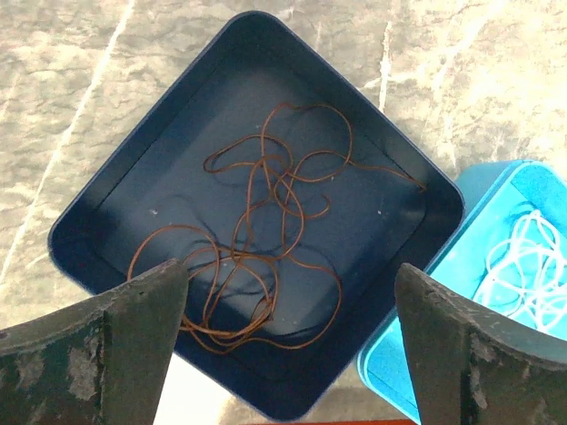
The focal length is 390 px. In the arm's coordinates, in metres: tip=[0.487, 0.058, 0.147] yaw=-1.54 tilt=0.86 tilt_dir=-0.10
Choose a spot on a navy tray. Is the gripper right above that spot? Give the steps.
Navy tray: at (388, 224)
Where the gripper would land: (269, 236)
Gap right in the picture ≈ 0.088 m
Gap up in the picture ≈ 0.009 m
Picture right, in the arm's axes = (cos(yaw), sin(yaw)) = (cos(-1.54), sin(-1.54)) = (0.031, -1.000)
Picture up, in the arm's axes = (-sin(yaw), cos(yaw)) = (1.000, 0.031)
Move = gap right × picture right + gap up × picture up = 0.088 × (0.031, -1.000) + 0.009 × (1.000, 0.031) = (0.012, -0.088) m
New position = tip + move = (0.487, 0.058) + (0.012, -0.088) = (0.499, -0.030) m
Length of the move = √(0.012² + (-0.088)²) = 0.089 m
Lined up (within 0.02 m)? 0.089 ≥ 0.02, so no
